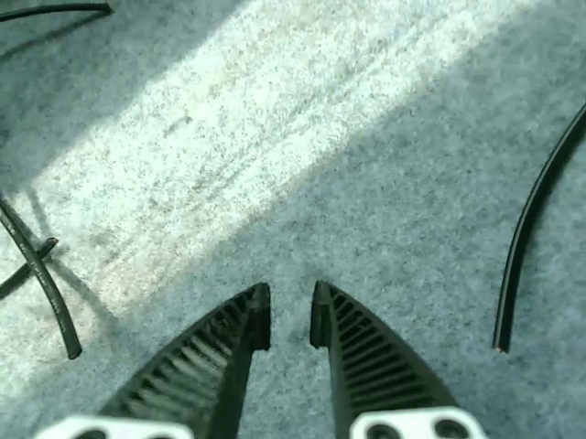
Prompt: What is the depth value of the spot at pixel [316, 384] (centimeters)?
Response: Roughly 15.3cm from the viewpoint.

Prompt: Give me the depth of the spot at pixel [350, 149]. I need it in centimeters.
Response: Close to 17.4cm.

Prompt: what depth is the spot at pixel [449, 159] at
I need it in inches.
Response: Roughly 6.5in.

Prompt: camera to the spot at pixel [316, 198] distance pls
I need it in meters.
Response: Maybe 0.172m.

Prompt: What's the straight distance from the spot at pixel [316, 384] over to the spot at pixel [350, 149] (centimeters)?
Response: They're about 9.5cm apart.

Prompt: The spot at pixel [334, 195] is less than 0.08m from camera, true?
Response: Nope.

